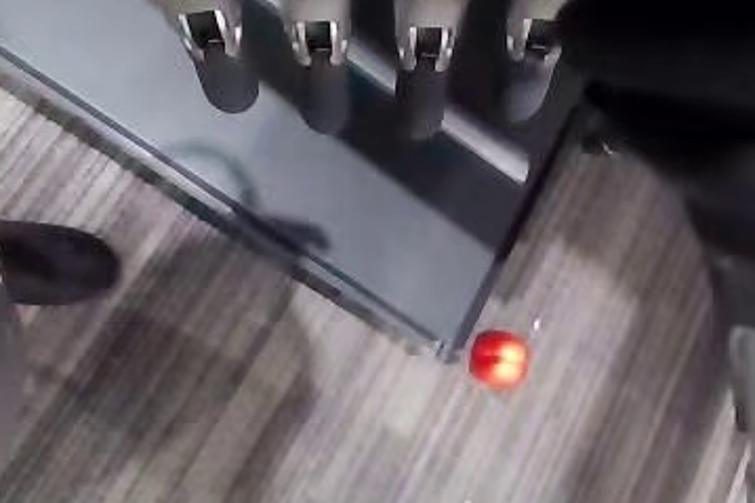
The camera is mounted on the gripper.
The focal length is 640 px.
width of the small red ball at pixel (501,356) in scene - 6 cm
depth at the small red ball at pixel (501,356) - 64 cm
